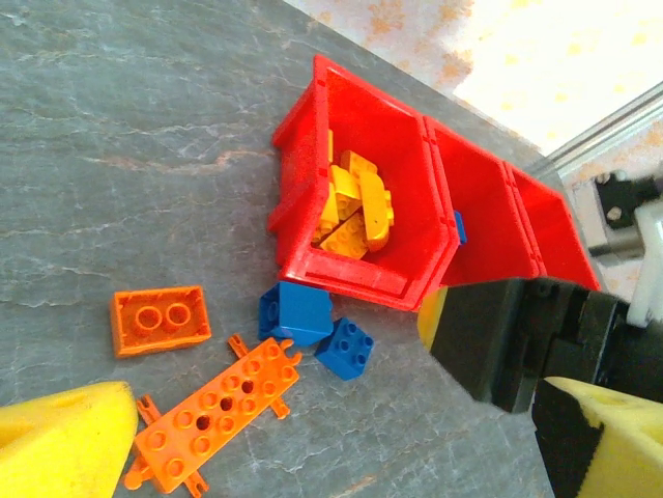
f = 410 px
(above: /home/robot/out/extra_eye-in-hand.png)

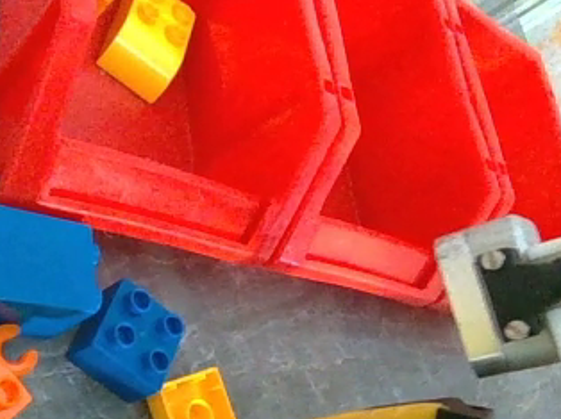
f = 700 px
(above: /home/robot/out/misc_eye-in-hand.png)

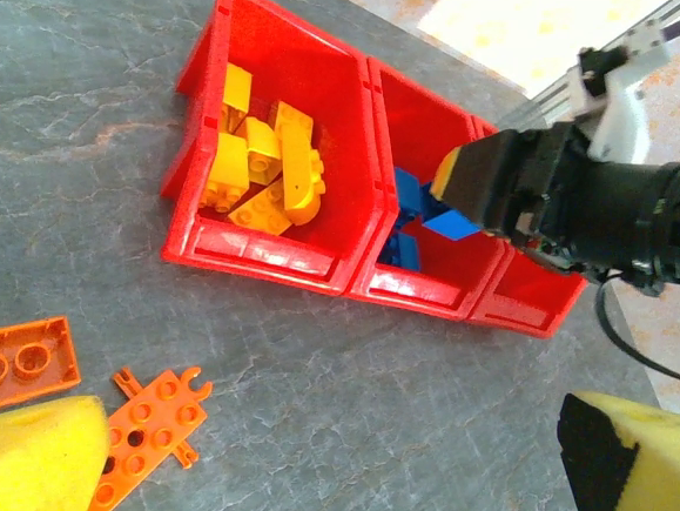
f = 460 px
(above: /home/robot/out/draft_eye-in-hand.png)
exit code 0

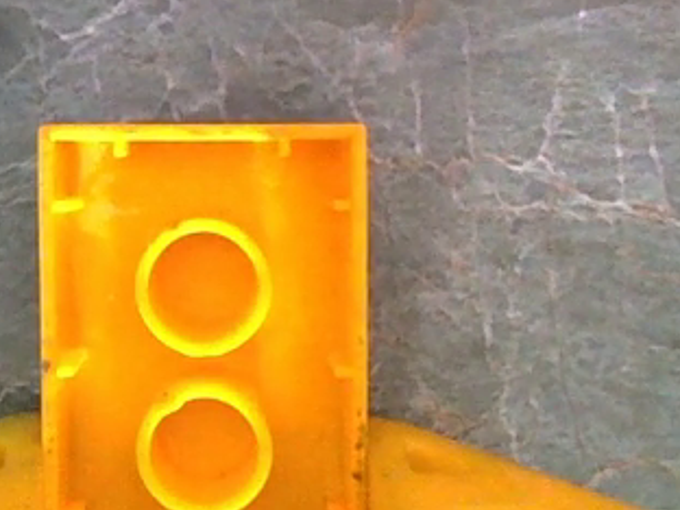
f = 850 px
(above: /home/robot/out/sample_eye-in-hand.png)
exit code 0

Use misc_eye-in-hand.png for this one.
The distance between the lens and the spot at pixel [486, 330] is 19.0 centimetres.
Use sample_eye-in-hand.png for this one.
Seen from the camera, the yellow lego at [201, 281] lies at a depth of 8.5 centimetres.
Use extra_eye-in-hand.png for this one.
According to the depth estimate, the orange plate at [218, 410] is 22.4 centimetres from the camera.
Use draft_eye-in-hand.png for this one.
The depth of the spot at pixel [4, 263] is 22.1 centimetres.
